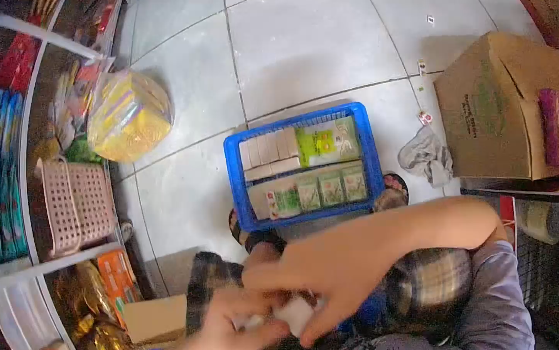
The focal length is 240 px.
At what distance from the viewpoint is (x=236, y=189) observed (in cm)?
62.6

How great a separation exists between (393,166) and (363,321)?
476 mm

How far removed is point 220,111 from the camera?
0.721 m

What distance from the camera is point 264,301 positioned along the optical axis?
0.504 feet

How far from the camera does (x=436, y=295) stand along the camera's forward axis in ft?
0.557

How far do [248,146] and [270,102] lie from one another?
159 millimetres

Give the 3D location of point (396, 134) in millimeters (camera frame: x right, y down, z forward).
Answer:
(318, -115, 588)

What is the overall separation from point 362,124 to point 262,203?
33.0 centimetres

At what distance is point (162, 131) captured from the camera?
2.411ft

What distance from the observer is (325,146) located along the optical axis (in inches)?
23.21

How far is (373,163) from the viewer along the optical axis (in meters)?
0.519

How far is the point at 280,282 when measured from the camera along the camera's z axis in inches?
5.67

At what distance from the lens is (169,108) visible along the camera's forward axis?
74.1cm

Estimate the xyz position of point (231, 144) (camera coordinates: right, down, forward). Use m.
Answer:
(-0.130, -0.080, 0.620)

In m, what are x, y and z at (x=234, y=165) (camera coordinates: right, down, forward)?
(-0.121, -0.026, 0.622)
